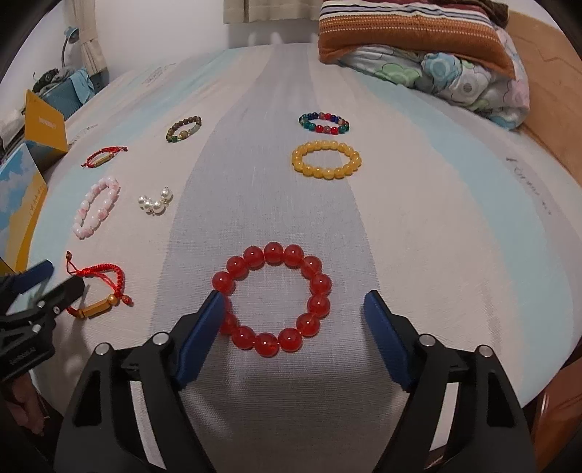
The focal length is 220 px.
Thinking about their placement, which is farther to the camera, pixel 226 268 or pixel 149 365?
pixel 226 268

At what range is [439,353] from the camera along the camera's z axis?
0.207ft

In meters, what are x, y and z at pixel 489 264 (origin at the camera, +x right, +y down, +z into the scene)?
(0.169, 0.024, 0.142)

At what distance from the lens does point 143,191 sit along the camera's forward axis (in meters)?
0.18

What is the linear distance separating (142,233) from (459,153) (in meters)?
0.40

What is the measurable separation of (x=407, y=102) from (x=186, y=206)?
0.49 metres

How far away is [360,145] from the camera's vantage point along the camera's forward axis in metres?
0.24

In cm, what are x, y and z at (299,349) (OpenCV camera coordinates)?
(0.1, 6.2, 11.4)

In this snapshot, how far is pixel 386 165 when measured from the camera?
0.21m

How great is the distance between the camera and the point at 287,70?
53.0 cm

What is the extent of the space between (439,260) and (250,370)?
0.493ft

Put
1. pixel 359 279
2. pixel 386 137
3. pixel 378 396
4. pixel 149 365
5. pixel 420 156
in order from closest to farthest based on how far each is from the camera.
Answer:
pixel 149 365 → pixel 378 396 → pixel 359 279 → pixel 420 156 → pixel 386 137

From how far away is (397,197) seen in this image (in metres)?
0.18

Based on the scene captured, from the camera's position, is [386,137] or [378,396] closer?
[378,396]

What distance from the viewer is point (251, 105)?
0.32 m

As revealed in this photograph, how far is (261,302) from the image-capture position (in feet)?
0.43

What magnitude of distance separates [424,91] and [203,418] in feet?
2.86

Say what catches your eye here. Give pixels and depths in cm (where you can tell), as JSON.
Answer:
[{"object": "yellow bracelet", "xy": [325, 159]}, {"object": "multicolour bracelet", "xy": [323, 122]}, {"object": "brown bead bracelet", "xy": [182, 128]}, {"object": "red bead bracelet", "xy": [273, 296]}, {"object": "striped bedsheet", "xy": [418, 225], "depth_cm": 16.6}]
